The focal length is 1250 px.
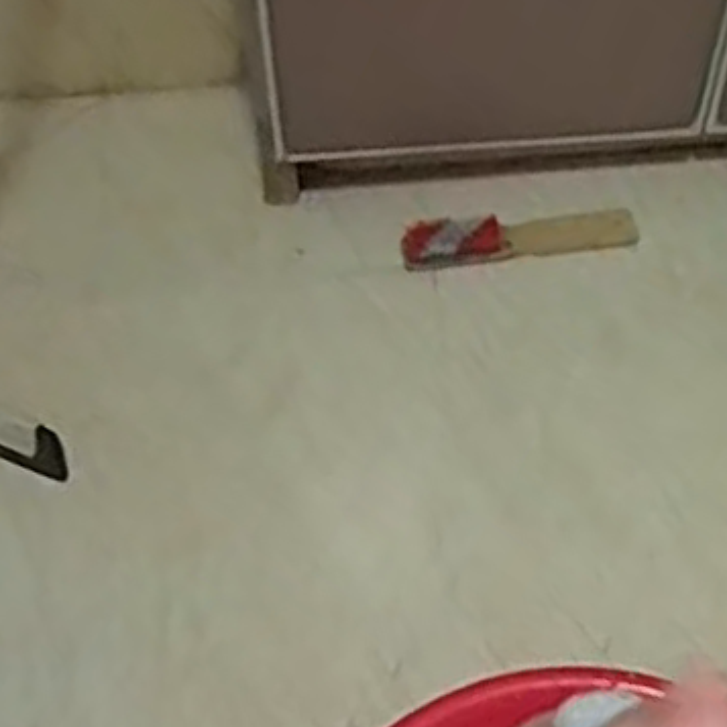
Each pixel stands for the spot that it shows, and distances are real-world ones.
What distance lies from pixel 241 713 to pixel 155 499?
0.590 feet

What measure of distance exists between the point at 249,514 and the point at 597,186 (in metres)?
0.445

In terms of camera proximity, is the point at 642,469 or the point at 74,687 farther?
the point at 642,469

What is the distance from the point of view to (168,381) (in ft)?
3.374

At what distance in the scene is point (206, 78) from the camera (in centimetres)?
125.8

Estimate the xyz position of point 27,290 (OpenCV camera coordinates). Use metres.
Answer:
(-0.284, -0.062, 1.098)

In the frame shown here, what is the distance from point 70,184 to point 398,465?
16.40 inches

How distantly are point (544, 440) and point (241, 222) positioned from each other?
343 millimetres

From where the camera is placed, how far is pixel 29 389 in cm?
103.5

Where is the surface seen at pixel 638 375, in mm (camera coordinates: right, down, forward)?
(230, 10, 1026)

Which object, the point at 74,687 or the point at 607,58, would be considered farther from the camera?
the point at 607,58

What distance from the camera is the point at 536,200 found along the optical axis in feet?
3.750

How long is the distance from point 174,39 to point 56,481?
1.531 ft

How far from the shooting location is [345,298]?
1.086m

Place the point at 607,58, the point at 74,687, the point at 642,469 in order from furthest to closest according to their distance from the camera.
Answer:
1. the point at 607,58
2. the point at 642,469
3. the point at 74,687

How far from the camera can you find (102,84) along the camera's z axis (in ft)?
4.052

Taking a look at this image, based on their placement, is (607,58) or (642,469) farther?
(607,58)

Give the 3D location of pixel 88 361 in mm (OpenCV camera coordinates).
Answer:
(-223, -1, 1047)

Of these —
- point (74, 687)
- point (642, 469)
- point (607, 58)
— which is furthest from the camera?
point (607, 58)

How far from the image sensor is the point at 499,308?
107.7 centimetres

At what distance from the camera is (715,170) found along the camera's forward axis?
114.5 centimetres

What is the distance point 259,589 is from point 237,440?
126mm

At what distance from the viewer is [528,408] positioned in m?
1.016
